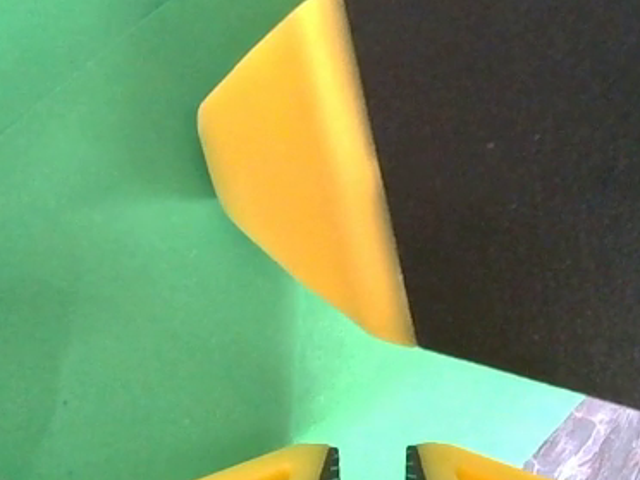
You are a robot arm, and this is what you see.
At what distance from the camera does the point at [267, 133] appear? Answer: Its depth is about 2.8 inches.
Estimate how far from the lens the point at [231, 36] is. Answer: Estimated at 3.7 inches.
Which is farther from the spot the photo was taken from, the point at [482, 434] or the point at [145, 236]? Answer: The point at [482, 434].
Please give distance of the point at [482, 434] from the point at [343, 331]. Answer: I'd say 1.7 inches.
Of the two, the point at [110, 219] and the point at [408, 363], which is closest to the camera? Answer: The point at [110, 219] is closest.
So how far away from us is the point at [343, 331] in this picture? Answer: 4.4 inches, roughly.
